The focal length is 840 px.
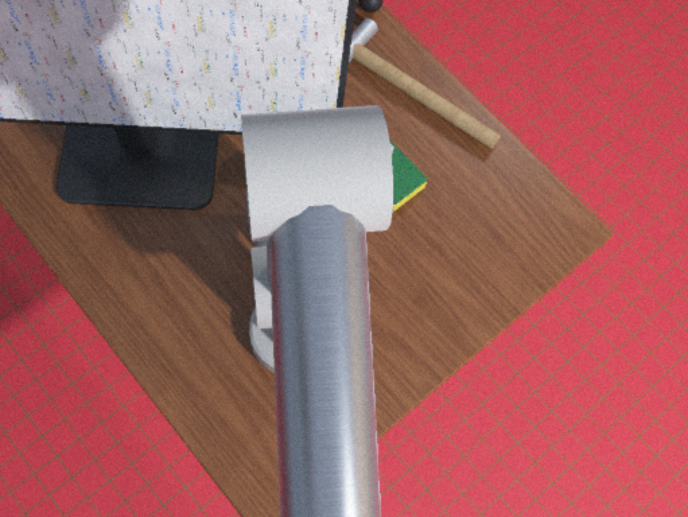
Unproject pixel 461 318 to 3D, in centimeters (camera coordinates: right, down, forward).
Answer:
(16.2, 8.3, 116.8)

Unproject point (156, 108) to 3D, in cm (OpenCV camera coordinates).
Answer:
(-24.4, -19.6, 110.0)

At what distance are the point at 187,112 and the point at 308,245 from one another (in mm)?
587

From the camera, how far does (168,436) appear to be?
6.172 ft

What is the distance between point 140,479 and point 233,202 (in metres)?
0.893

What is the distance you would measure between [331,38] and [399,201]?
0.311m

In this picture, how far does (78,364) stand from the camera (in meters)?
1.927

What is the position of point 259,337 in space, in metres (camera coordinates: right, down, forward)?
(-0.110, 0.102, 1.101)

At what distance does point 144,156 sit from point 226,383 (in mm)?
353

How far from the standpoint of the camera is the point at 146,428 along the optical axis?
1884 millimetres

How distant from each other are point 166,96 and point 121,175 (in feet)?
0.591

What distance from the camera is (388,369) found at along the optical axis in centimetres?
113.4

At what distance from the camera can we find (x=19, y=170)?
3.949 feet

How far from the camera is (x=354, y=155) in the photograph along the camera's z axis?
57.7 centimetres

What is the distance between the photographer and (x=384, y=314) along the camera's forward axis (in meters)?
1.162

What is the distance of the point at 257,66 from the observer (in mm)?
1008

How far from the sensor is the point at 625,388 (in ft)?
6.556
